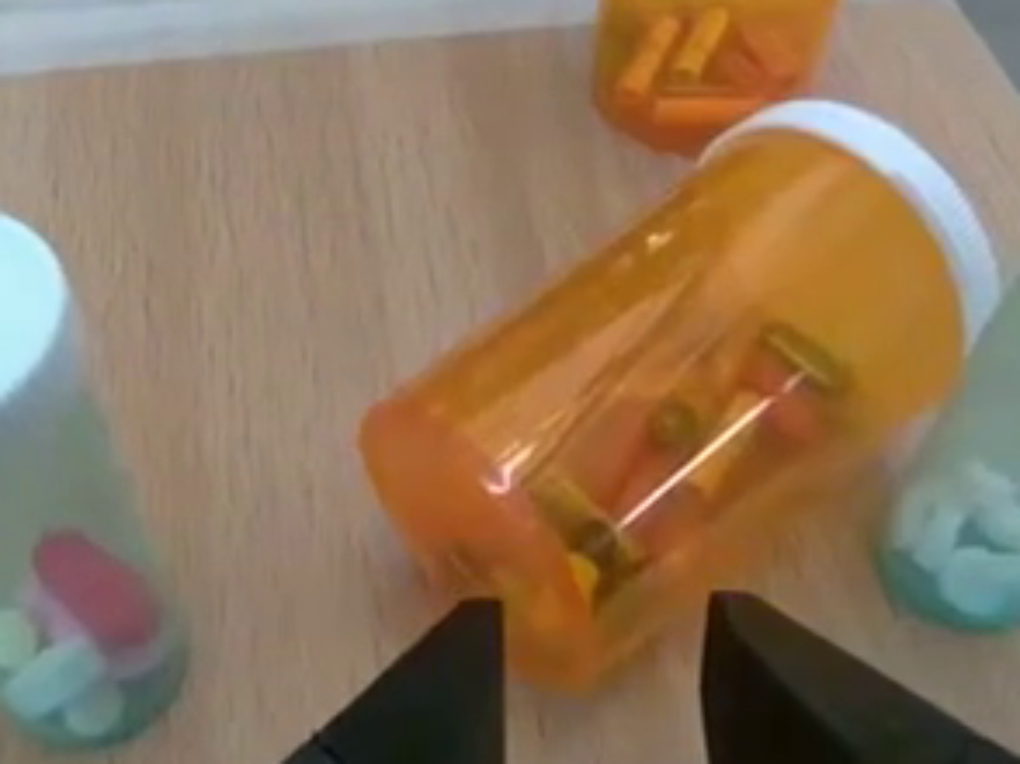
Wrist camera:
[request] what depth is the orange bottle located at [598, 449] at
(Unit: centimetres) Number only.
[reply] 12.3
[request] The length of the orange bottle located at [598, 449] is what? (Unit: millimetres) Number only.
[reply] 76
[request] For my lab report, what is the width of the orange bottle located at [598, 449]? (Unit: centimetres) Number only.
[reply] 3.8
